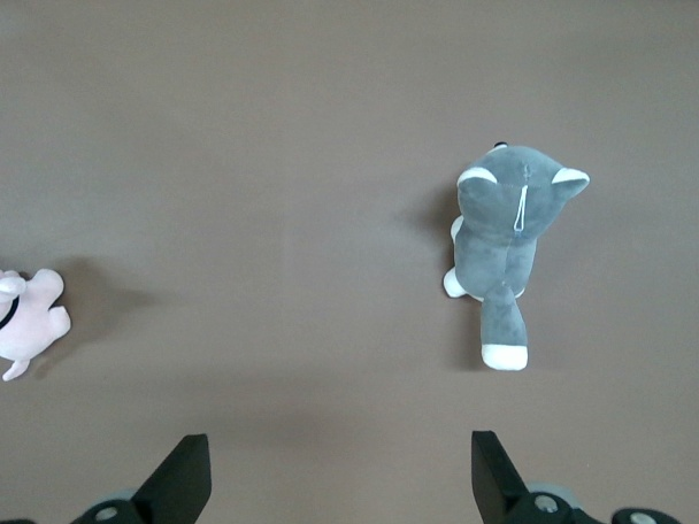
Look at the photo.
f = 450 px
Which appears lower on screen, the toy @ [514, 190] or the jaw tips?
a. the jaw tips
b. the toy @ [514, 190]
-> a
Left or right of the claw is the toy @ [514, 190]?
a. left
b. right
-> b
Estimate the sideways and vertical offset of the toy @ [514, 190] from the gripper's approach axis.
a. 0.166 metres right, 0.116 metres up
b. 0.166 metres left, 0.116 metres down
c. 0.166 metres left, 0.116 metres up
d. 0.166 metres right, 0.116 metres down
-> a
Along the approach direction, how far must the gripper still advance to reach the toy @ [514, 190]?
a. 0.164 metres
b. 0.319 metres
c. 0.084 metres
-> b
